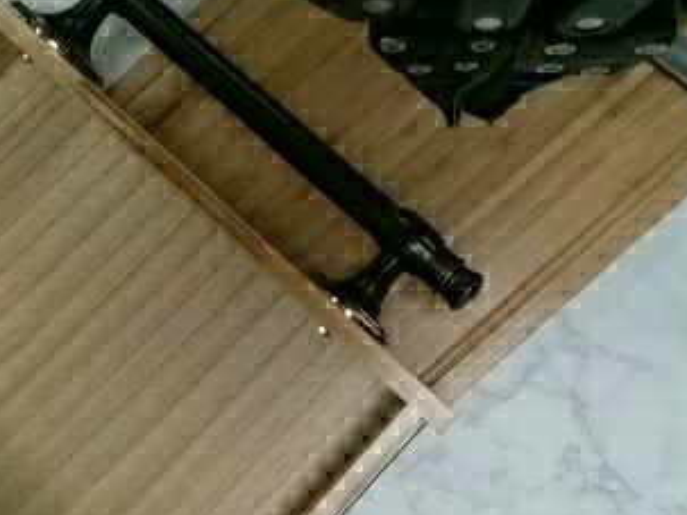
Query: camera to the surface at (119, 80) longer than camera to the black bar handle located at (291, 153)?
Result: yep
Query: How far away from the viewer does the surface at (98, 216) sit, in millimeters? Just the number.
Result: 441
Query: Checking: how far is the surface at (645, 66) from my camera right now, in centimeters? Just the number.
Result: 41.6
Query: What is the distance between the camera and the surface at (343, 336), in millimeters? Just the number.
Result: 329
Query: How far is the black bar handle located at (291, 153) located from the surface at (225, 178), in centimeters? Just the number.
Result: 8.0
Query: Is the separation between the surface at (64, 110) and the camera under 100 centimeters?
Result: yep
